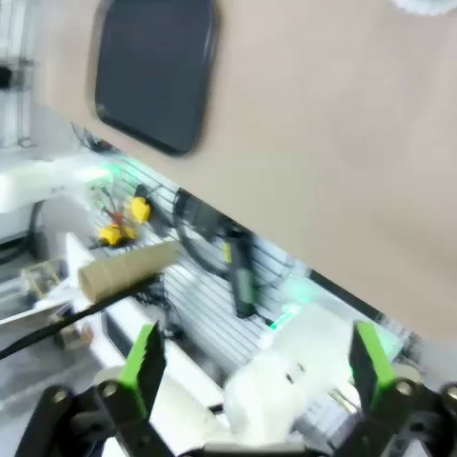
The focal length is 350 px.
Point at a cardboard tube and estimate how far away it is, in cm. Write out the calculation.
Pixel: (111, 275)
Opposite edges: (123, 253), (137, 283)
Apparent size = sqrt((137 - 123)**2 + (283 - 253)**2) = 33 px
Actual size ~ 7.5 cm
Depth = focal length * actual size / apparent size = 350 * 7.5 / 33 = 79.5 cm
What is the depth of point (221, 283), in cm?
78.4
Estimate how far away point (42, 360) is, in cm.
309.4
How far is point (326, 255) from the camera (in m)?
0.409
